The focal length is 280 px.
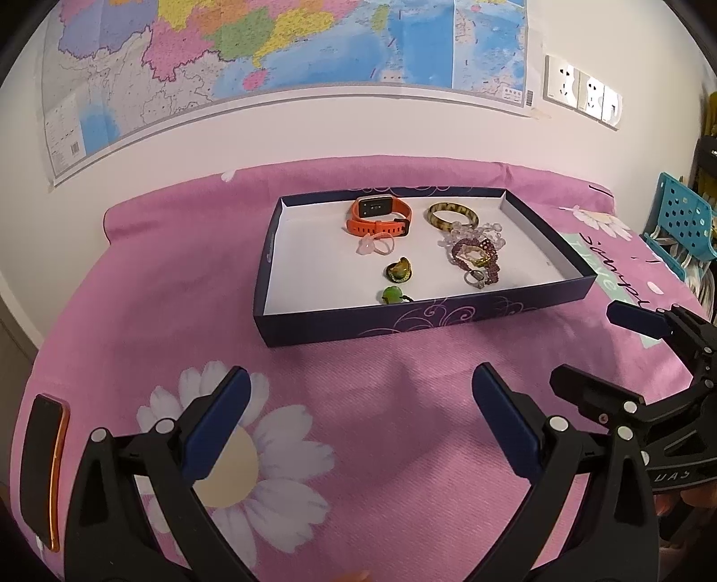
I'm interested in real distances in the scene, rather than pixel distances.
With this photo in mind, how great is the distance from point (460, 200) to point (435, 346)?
22.4 centimetres

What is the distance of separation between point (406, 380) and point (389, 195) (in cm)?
21.4

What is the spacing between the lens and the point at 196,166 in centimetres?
33.9

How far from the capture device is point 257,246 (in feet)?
0.910

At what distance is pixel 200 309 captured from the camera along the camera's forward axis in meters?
0.209

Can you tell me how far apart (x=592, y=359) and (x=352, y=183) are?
1.178 ft

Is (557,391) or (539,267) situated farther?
(539,267)

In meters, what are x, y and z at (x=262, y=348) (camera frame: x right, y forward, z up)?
(-0.069, 0.182, -0.041)

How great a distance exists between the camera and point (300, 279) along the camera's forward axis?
9.14 inches

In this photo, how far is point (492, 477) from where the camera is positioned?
113mm

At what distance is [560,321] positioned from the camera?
7.61 inches

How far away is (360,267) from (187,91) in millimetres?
361

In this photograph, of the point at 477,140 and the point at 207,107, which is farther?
the point at 477,140

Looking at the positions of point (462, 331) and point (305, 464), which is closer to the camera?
point (305, 464)

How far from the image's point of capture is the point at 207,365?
0.168m

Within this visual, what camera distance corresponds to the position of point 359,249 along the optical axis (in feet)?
0.845

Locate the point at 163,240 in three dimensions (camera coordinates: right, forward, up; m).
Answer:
(-0.271, 0.303, 0.067)

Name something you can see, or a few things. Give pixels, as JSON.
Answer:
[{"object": "coloured map", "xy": [278, 49]}]
